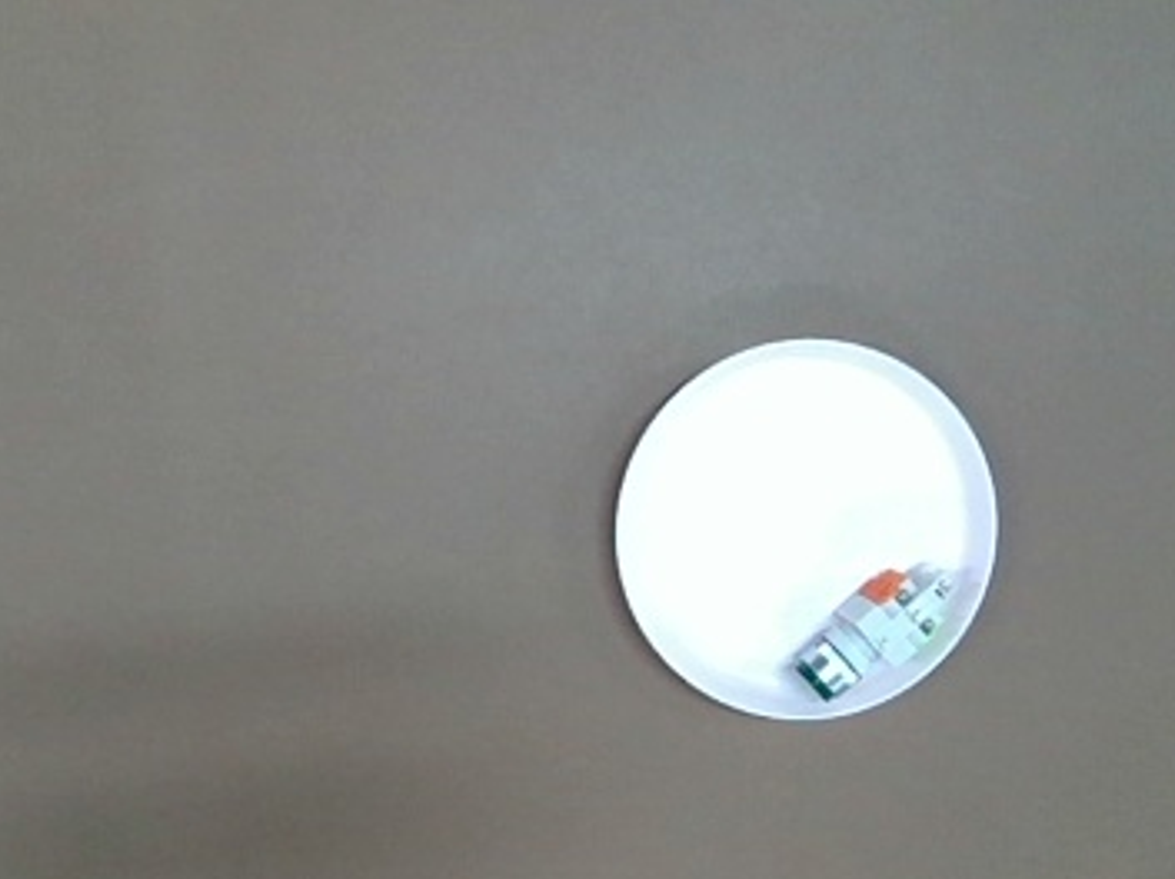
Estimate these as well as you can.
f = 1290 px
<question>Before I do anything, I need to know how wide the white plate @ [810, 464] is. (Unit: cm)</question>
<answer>~18.5cm</answer>
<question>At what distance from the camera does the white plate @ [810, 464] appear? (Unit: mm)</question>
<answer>~629mm</answer>
